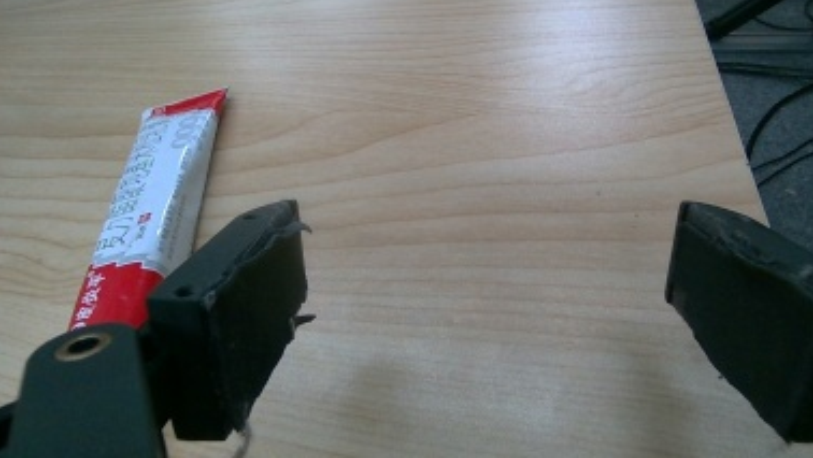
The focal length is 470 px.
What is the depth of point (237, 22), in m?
0.229
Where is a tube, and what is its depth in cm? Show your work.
Pixel: (155, 205)
Opposite edges: (114, 198), (197, 227)
Apparent span = sqrt((197 - 114)**2 + (227 - 198)**2) = 88 px
Real span ~ 2.5 cm
Depth = focal length * real span / apparent span = 470 * 2.5 / 88 = 13.4 cm
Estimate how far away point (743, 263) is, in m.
0.071
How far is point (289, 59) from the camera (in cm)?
20.4
